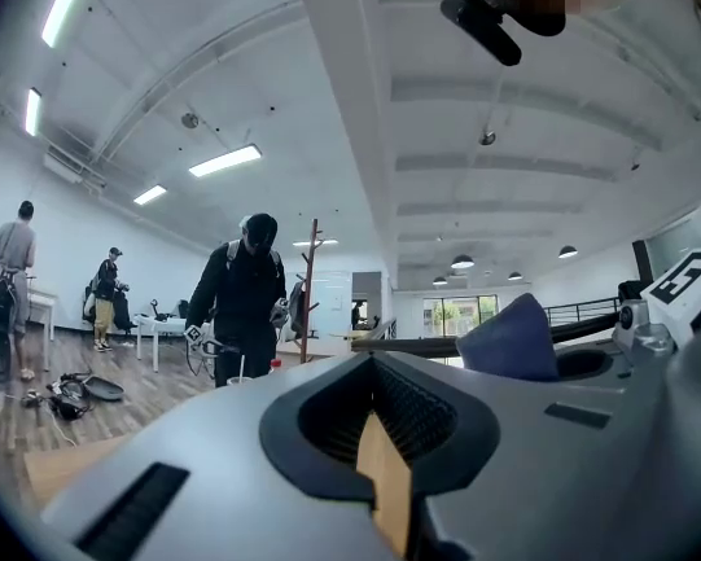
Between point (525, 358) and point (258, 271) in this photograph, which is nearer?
point (525, 358)

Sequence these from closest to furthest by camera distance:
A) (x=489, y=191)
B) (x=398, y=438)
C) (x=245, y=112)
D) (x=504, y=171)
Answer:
(x=398, y=438) < (x=245, y=112) < (x=504, y=171) < (x=489, y=191)

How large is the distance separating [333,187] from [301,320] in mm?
3403

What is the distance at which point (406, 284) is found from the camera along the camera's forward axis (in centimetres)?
588.7

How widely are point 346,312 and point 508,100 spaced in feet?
17.712

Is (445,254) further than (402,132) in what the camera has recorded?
Yes

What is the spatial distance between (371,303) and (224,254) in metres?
4.442

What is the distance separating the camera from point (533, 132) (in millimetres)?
1677

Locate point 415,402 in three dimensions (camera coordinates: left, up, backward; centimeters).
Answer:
(-2.7, -5.5, -7.8)

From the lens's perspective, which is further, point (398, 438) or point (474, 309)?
point (474, 309)

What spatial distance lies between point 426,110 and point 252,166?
305.5 cm

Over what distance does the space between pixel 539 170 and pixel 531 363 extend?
4.340 metres

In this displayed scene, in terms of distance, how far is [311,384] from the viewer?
0.081 metres

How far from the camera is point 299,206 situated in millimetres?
4445

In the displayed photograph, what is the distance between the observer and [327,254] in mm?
5751

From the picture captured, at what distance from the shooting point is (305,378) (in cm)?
8.6

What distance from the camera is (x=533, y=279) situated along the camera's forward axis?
5.433 metres

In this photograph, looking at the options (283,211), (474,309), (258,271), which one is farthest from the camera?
(474,309)

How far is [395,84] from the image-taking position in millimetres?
1590

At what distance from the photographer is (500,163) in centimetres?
240.7

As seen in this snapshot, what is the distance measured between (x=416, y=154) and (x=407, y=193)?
94.5 centimetres

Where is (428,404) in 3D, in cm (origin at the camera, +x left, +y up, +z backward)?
(-3.0, -5.1, -7.0)

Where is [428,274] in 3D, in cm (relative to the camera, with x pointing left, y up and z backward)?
(-246.1, 17.8, -591.2)
